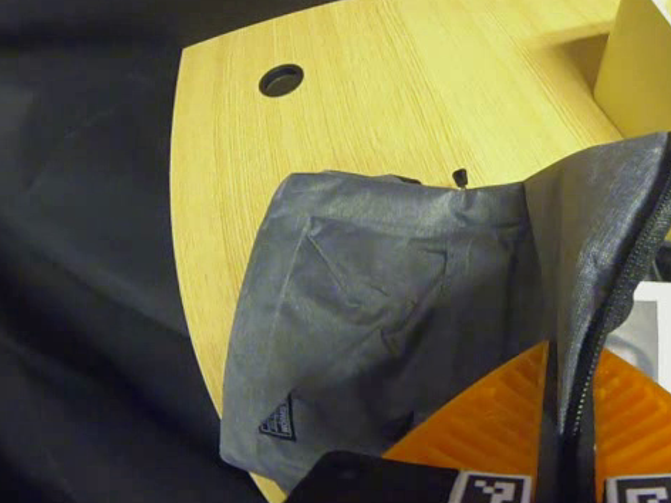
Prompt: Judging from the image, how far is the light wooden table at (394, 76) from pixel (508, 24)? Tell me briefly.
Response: roughly 7.0 in

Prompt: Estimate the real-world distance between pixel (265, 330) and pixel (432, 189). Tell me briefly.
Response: Roughly 7.5 in.

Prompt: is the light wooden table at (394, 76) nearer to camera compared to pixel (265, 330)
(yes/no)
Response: No.

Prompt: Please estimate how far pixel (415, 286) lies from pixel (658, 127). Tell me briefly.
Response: Estimated: 10.9 in.

